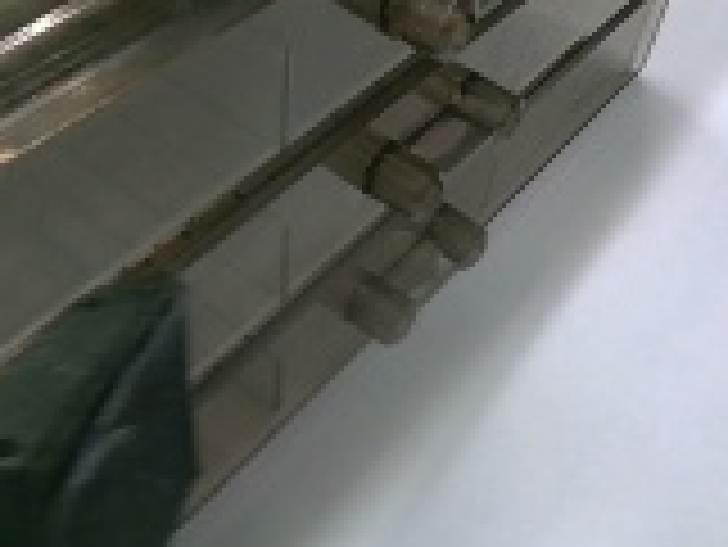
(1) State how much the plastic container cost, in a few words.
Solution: Can't tell from the photo
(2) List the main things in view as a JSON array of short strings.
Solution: ["plastic container", "rounded pegs or knobs", "dark green gripper finger", "pale surface"]
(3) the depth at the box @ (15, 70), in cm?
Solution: 8.3
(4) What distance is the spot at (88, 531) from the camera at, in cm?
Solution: 6.9
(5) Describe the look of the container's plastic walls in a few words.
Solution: Smooth, see-through, with a grey-brown tint
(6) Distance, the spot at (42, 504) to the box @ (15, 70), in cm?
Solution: 3.8
